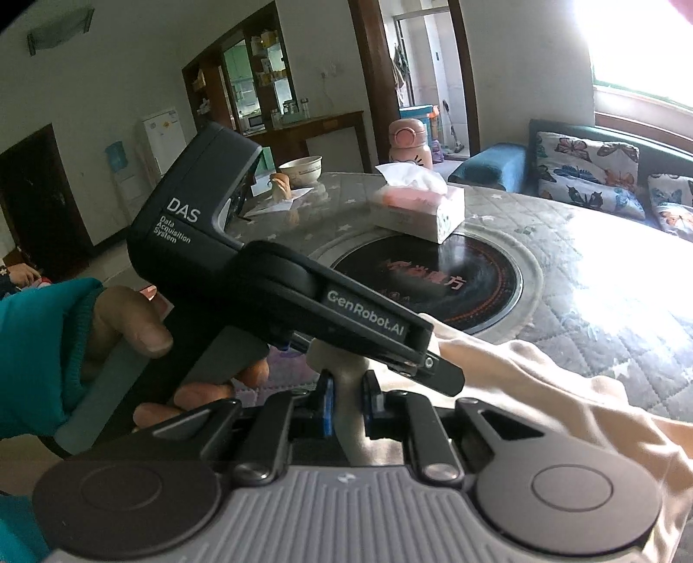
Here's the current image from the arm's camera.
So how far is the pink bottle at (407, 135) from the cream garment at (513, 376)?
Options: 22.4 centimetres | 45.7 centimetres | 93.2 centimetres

45.7 centimetres

